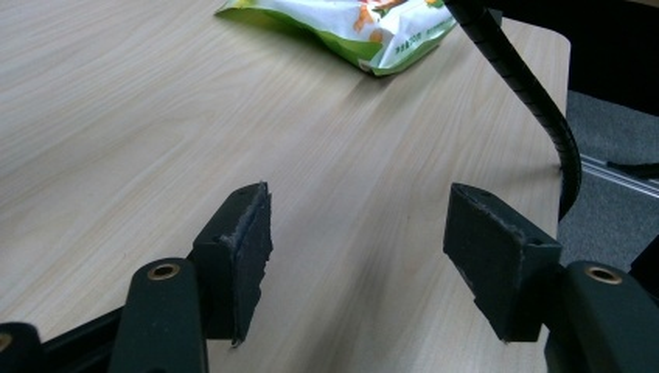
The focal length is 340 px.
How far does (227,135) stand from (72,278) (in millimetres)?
114

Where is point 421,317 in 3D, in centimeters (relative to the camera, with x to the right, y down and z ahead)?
(4.3, 6.1, 15.4)

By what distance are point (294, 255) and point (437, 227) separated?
0.08m

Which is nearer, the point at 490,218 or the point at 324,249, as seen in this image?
the point at 490,218

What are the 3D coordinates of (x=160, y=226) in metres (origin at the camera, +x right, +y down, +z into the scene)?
(-0.087, 0.021, 0.175)

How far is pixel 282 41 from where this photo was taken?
307 mm

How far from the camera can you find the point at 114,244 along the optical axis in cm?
16.7

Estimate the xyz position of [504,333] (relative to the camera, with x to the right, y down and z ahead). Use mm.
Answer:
(41, 34, 77)

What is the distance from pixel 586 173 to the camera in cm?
113.2

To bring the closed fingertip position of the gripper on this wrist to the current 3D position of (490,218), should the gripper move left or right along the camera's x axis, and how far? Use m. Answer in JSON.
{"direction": "right", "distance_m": 0.029}

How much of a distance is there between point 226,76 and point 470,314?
0.766 feet

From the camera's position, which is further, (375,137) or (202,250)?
(375,137)

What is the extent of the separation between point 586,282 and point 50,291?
7.75 inches

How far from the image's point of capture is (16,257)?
0.522 feet

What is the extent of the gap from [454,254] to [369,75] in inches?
8.31

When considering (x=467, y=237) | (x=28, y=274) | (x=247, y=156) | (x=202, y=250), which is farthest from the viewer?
(x=247, y=156)

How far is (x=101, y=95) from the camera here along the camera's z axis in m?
0.24

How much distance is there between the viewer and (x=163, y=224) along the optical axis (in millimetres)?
176

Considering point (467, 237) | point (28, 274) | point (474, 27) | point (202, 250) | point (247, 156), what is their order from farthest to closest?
point (247, 156) > point (28, 274) > point (474, 27) > point (467, 237) > point (202, 250)

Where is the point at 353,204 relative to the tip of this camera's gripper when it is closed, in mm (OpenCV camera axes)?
(4, 4, 81)

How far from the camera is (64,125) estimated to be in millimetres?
218

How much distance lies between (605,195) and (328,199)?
4.123 feet

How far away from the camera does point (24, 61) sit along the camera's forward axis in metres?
0.26

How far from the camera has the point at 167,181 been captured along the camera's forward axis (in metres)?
0.19

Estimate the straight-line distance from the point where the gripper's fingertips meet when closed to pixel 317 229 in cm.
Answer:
7.2

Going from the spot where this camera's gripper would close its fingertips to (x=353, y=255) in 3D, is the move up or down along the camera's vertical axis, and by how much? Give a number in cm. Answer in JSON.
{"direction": "down", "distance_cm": 2.9}

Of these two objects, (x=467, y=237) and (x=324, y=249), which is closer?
(x=467, y=237)
